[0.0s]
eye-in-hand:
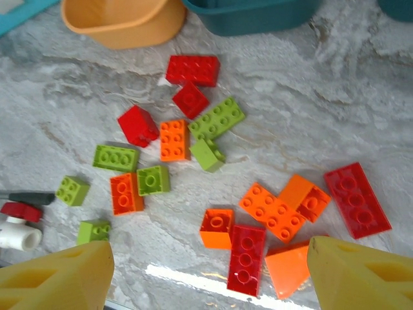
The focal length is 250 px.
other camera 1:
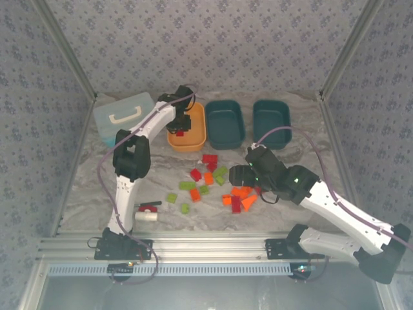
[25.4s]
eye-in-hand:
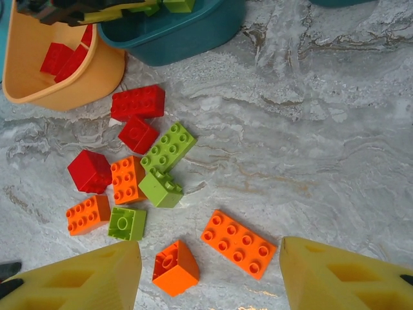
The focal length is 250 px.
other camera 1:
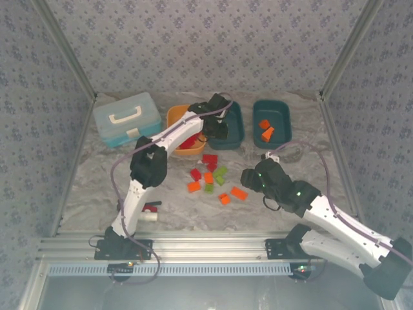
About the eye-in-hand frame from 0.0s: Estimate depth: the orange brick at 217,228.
26.3 cm
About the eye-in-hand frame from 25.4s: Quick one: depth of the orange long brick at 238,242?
22.0 cm
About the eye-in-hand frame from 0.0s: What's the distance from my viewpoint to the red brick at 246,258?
25.2 cm
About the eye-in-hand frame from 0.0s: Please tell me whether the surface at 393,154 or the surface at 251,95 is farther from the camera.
The surface at 251,95
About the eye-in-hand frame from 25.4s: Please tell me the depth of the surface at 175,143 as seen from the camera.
26.8 cm
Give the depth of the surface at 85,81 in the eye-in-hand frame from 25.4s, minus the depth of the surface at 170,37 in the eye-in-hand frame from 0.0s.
-4.9 cm
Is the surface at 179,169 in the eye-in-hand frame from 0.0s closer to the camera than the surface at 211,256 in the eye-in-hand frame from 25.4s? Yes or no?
No
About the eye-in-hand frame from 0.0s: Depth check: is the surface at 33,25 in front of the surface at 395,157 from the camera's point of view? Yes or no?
No
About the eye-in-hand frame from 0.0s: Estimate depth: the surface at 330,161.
25.9 cm
